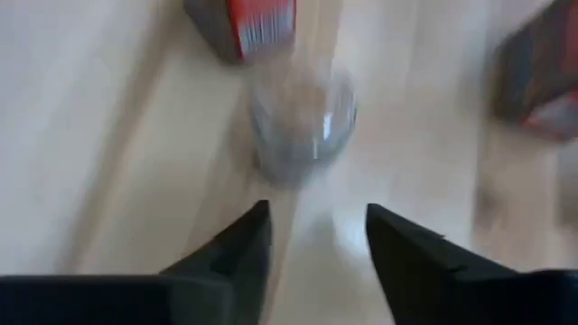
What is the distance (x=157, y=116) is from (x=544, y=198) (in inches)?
8.13

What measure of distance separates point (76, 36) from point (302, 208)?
0.522 feet

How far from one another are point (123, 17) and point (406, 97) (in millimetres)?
169

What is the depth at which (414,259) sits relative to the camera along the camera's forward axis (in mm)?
71

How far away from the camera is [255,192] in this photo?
14.5 cm

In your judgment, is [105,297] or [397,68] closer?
[105,297]

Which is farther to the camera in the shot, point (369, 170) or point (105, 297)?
point (369, 170)

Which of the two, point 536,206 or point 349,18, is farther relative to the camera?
point 349,18

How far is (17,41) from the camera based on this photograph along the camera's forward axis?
16.1cm

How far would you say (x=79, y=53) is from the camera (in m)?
0.16

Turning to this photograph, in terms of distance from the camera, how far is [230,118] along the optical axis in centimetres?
15.5

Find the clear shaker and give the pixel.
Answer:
[301,126]

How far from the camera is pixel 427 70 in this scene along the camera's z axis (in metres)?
0.17

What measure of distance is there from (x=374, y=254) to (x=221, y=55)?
132 mm

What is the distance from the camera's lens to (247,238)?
7.5cm

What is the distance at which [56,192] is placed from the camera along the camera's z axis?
0.460 feet

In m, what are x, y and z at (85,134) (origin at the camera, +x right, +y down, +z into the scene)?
(-0.106, -0.015, 0.149)

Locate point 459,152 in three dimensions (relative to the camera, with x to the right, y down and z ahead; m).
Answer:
(0.089, -0.006, 0.156)
